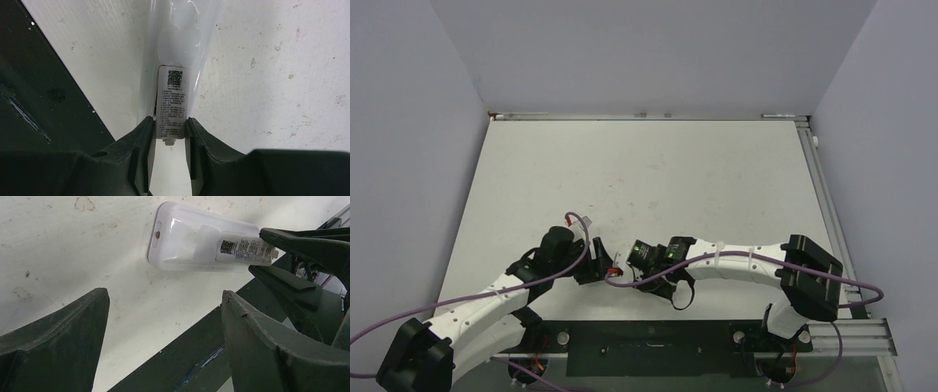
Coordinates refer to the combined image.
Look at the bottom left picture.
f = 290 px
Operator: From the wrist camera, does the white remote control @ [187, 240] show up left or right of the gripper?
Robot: right
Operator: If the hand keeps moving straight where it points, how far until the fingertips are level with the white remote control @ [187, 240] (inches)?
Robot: 2.4
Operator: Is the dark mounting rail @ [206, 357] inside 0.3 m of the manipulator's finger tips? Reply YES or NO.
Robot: YES
